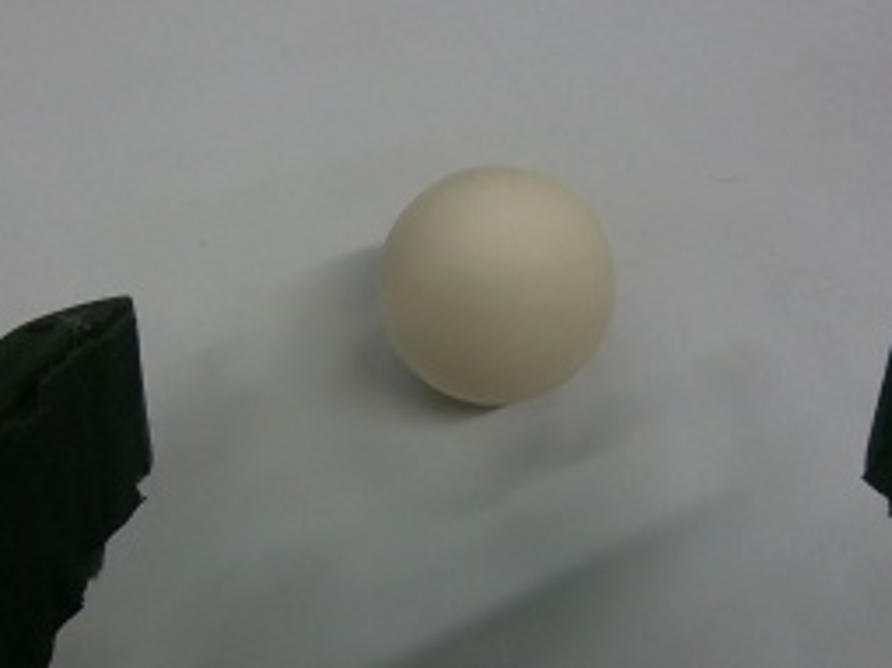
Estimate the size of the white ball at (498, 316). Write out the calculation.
Real size: about 3.8 cm
Edges: (498, 169), (498, 403)
Apparent size = 403 - 169 = 234 px
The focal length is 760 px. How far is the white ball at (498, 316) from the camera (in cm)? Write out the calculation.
Depth = focal length * real size / apparent size = 760 * 3.8 / 234 = 12.3 cm
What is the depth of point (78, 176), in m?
0.161
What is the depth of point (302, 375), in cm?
13.9
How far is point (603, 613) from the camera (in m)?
0.121
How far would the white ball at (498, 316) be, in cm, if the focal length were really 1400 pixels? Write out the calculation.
Depth = focal length * real size / apparent size = 1400 * 3.8 / 234 = 22.7 cm
